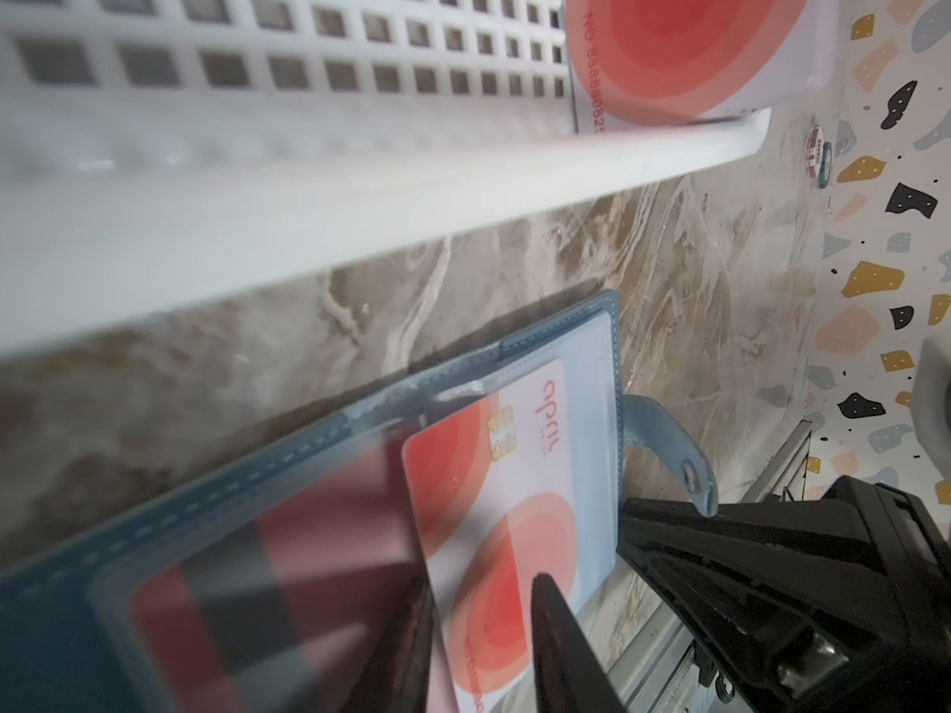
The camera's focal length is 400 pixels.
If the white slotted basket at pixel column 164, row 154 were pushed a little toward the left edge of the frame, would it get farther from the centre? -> yes
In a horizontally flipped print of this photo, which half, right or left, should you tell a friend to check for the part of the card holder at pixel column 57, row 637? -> right
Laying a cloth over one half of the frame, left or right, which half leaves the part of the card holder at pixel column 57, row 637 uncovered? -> right
